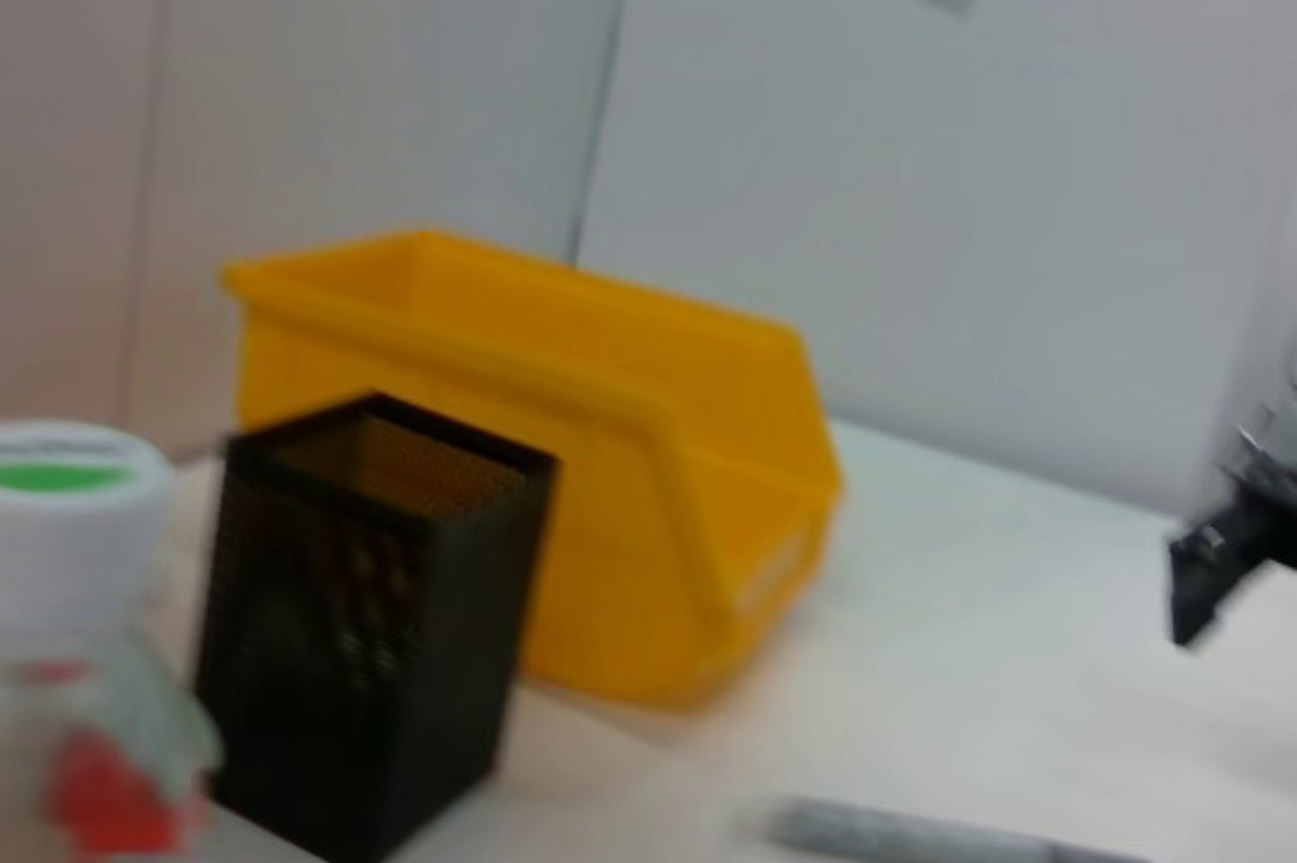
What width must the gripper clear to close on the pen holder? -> Approximately 0.093 metres.
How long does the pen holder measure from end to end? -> Probably 0.134 metres.
